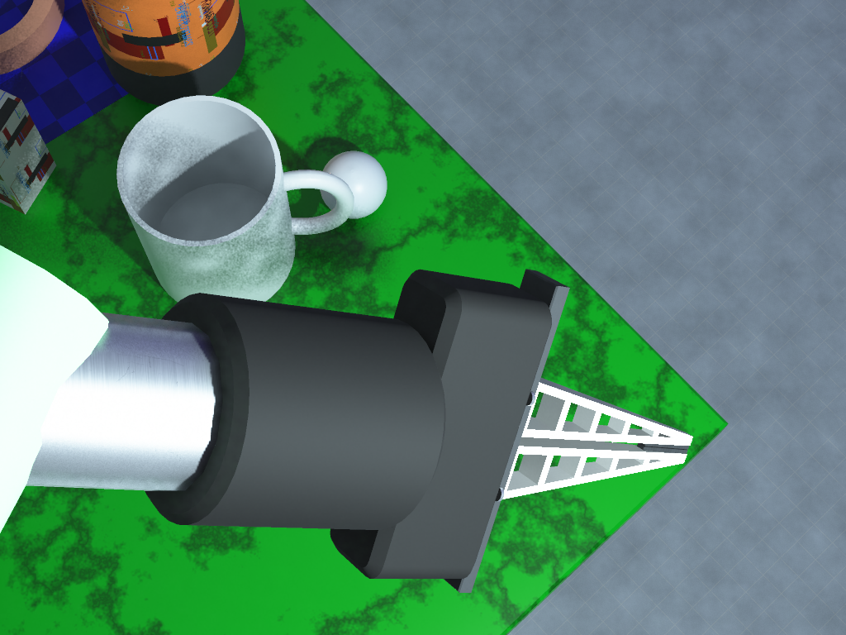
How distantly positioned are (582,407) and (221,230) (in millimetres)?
414

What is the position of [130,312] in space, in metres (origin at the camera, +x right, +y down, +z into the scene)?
(-0.171, -0.003, 0.870)

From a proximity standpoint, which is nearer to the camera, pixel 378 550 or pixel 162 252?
pixel 378 550

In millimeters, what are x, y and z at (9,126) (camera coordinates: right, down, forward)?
(-227, -104, 814)

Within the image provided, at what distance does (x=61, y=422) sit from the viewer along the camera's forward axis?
378 mm

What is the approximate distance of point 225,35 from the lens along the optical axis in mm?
871

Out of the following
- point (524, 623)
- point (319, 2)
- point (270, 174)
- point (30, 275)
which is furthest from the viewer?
point (319, 2)

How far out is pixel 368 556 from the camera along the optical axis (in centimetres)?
46.8

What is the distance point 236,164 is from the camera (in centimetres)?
86.4

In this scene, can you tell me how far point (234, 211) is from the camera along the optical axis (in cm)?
88.7

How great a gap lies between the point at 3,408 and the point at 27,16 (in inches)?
23.41

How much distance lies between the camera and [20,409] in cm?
36.5

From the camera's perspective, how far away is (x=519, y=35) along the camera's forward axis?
190.7 cm

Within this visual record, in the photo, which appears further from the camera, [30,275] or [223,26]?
[223,26]

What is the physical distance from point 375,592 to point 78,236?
276 millimetres

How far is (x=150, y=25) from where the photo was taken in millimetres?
816

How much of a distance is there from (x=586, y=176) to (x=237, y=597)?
112.2 centimetres

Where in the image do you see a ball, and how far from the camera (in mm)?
(359, 181), 857 mm
